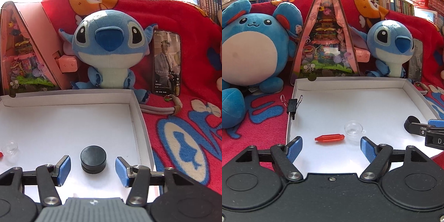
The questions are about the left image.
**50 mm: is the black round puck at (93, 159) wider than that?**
Nope.

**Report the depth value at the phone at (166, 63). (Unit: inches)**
11.7

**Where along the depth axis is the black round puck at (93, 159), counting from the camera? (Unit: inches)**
7.0

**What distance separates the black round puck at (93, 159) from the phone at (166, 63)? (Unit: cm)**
28.1

